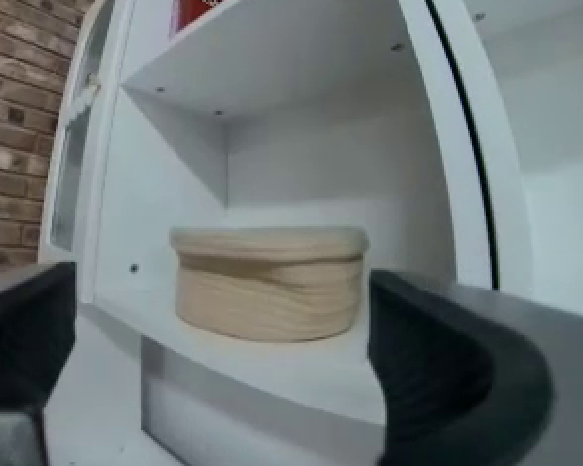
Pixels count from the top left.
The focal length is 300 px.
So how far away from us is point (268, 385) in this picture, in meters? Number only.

0.20

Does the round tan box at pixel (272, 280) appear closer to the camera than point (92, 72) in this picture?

yes

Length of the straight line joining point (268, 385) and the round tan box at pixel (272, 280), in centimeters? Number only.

8

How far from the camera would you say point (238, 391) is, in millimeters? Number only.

648

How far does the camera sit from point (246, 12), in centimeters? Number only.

24

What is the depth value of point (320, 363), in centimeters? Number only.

22

